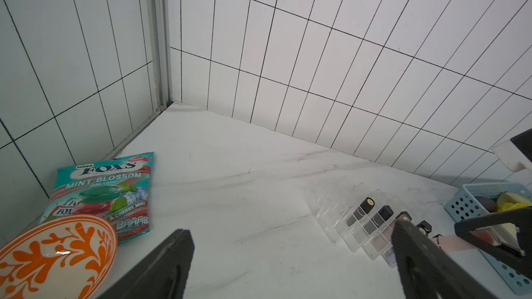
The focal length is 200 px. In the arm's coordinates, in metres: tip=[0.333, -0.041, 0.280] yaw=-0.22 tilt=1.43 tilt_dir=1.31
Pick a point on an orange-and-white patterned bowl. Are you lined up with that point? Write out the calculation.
Orange-and-white patterned bowl: pixel (47, 250)
Spot straight below the gripper: below the picture
Error right in the picture ≈ -0.226 m
Error up in the picture ≈ 0.066 m
Picture right, in the arm's axes = (cos(yaw), sin(yaw)) = (cos(-0.22), sin(-0.22)) = (0.976, -0.218)
Picture up, in the arm's axes = (-sin(yaw), cos(yaw)) = (0.218, 0.976)
Move = error right * picture right + error up * picture up = -0.226 * (0.976, -0.218) + 0.066 * (0.218, 0.976) = (-0.206, 0.114) m
Target = tip + move = (0.333, -0.041) + (-0.206, 0.114) = (0.127, 0.073) m
Length of the move = sqrt((-0.206)^2 + 0.114^2) = 0.235 m
Lined up (within 0.02 m)? 0.235 >= 0.02, so no
